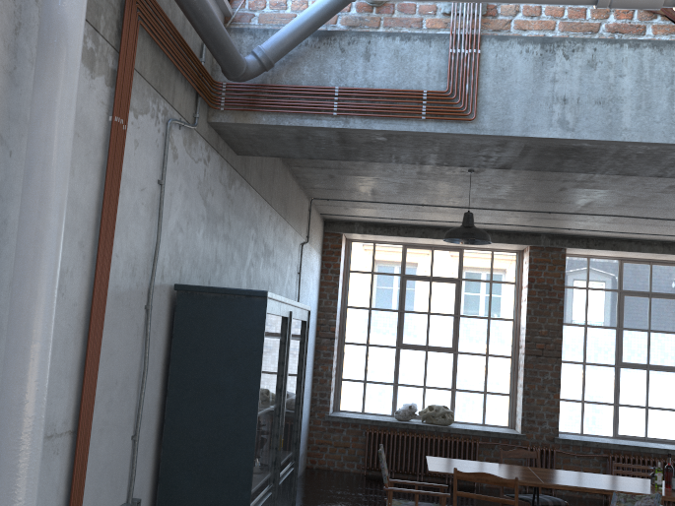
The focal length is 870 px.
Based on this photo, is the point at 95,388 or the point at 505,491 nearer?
the point at 95,388

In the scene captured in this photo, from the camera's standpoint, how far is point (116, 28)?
397 cm

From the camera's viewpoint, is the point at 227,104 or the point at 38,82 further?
the point at 227,104

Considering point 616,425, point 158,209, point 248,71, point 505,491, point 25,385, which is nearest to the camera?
point 25,385

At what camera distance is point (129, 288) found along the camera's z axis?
4.44m

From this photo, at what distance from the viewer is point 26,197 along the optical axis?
2.77 m

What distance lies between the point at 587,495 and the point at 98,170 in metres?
11.4

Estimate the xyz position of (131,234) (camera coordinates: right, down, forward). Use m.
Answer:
(-1.05, -0.09, 4.41)

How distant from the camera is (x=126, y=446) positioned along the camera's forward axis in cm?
459

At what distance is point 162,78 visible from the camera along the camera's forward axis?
473cm

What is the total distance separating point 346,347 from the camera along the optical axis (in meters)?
14.7

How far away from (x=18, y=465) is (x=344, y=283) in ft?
39.5

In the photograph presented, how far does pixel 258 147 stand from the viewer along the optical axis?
21.4 ft

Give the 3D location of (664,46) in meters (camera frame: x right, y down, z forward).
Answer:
(2.06, -1.31, 5.62)

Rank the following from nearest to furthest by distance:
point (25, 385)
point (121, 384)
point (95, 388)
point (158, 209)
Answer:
point (25, 385), point (95, 388), point (121, 384), point (158, 209)

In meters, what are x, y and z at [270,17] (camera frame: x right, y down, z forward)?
(-0.46, -1.63, 5.96)

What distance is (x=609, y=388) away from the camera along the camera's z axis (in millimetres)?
14310

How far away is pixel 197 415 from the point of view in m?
5.09

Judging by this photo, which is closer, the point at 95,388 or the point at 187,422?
the point at 95,388

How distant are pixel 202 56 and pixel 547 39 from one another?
2.22 metres

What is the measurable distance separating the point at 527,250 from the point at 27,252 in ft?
39.3

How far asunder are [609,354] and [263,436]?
1002cm

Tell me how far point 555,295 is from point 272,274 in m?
6.16
